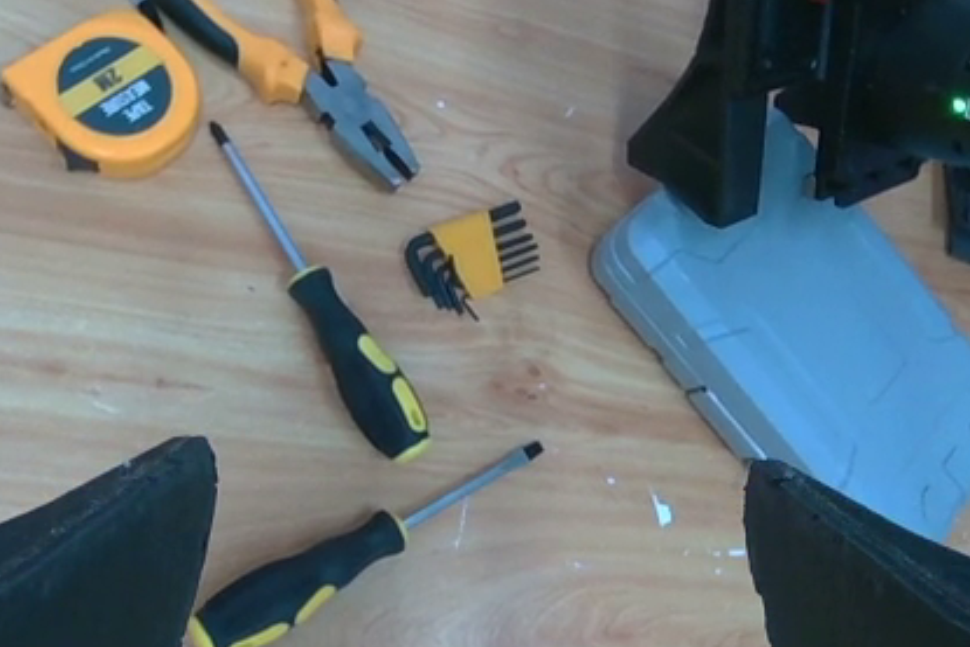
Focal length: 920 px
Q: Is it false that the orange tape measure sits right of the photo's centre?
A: Yes
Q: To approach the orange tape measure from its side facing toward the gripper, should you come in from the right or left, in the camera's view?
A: Right
